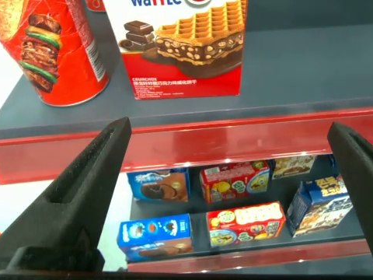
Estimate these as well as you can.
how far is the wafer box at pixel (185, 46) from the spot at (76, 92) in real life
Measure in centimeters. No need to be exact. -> 11 cm.
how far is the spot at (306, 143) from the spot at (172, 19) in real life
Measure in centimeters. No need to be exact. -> 15 cm.
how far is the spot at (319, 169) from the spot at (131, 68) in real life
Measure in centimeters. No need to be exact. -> 57 cm.
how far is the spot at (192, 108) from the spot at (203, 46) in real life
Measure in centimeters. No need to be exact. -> 5 cm.
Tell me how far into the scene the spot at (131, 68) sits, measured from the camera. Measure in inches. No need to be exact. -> 9 in.
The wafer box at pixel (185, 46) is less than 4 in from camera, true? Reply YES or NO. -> NO.
